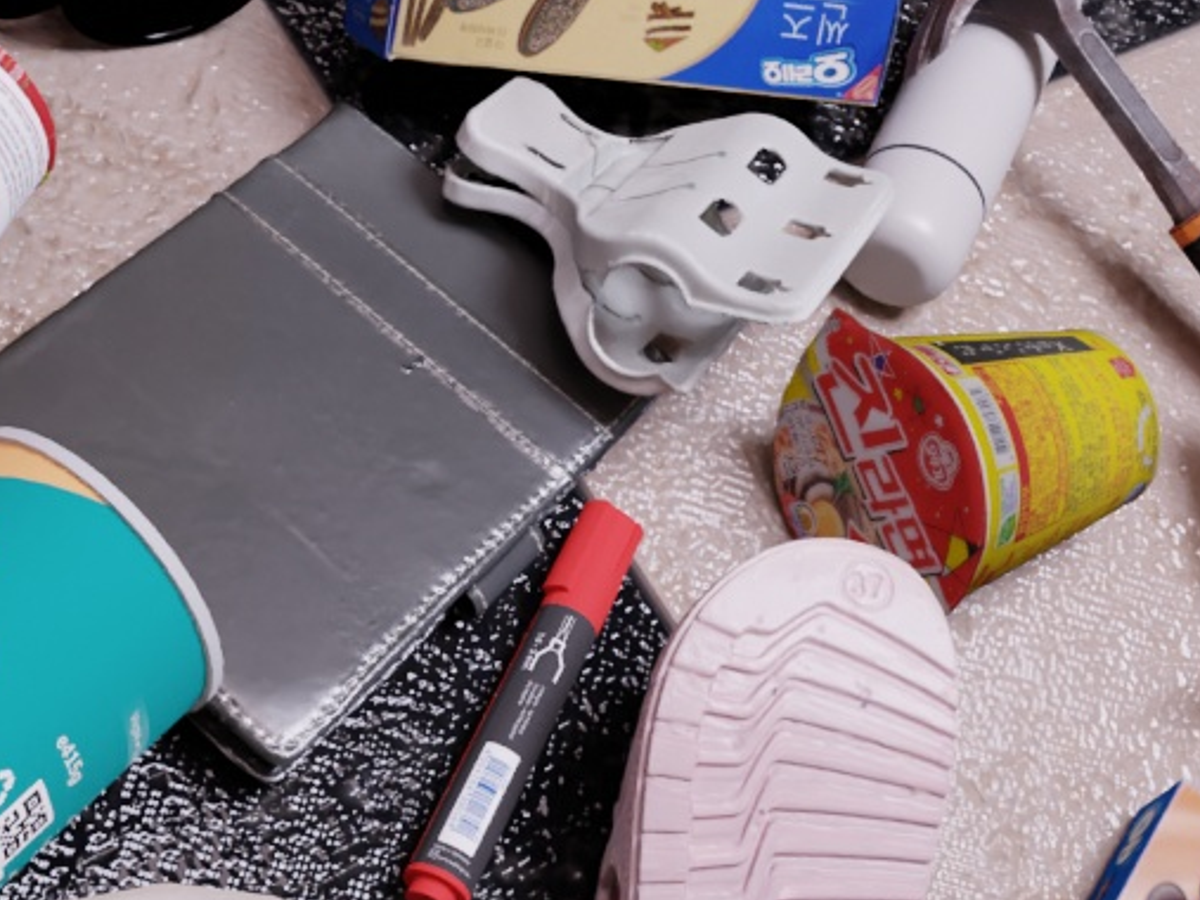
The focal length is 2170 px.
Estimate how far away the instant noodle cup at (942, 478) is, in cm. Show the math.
Opposite edges: (771, 449), (1159, 449)
Physical size ≈ 13.5 cm
Apparent size = 1159 − 771 = 388 px
Depth = focal length × physical size / apparent size = 2170 × 13.5 / 388 = 75.5 cm
